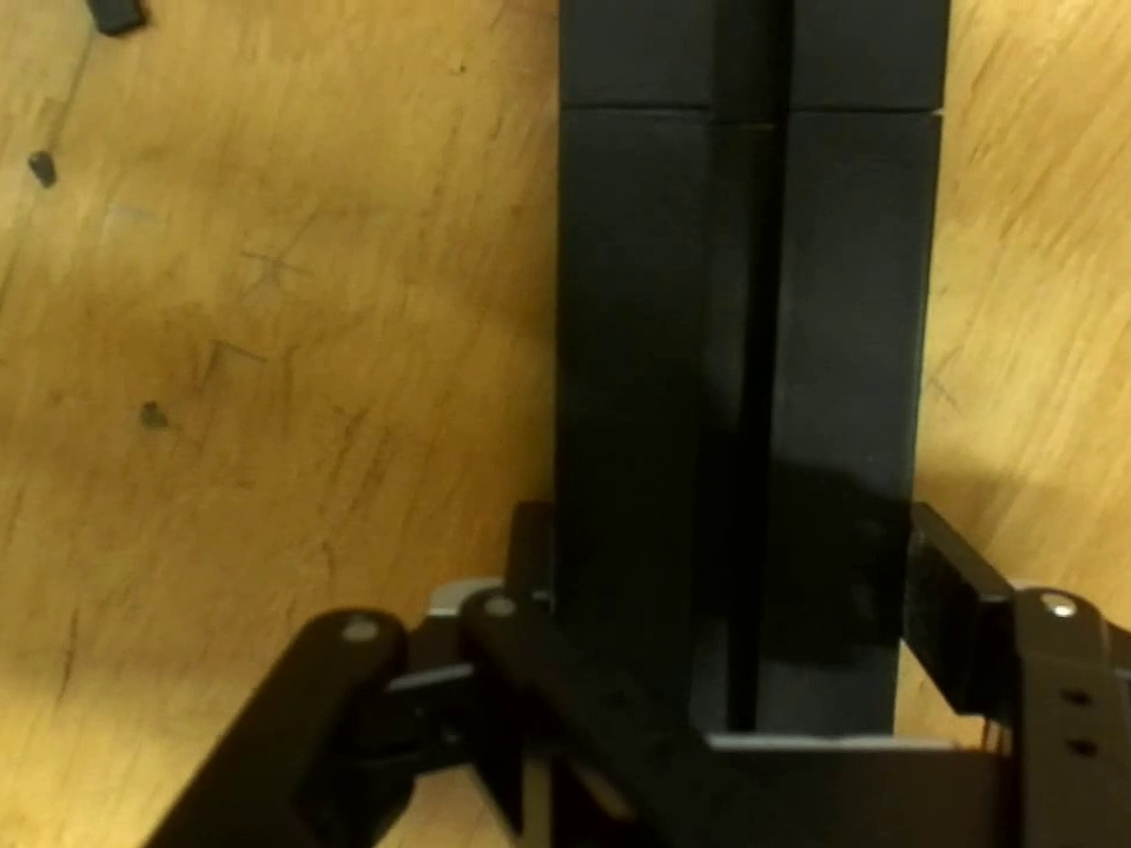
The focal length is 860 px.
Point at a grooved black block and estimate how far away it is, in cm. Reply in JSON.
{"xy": [860, 154], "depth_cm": 14.7}
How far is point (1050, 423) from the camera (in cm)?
16.7
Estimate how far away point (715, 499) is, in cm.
16.2
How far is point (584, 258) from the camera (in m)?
0.147
